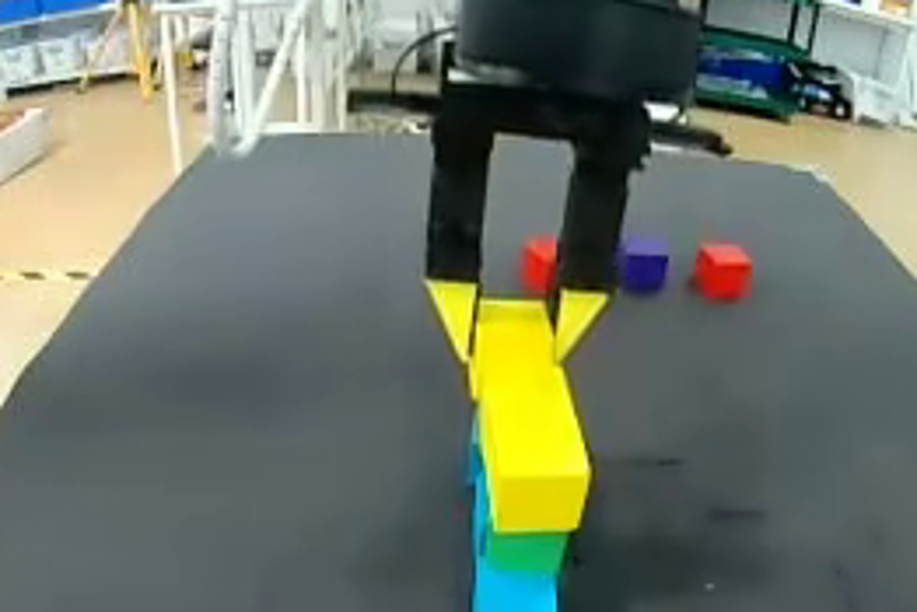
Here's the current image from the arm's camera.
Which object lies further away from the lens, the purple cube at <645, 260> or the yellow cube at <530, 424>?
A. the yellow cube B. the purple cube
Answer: B.
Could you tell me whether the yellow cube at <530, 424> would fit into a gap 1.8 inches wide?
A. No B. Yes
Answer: B.
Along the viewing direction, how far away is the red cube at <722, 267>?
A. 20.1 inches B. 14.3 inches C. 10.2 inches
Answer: A.
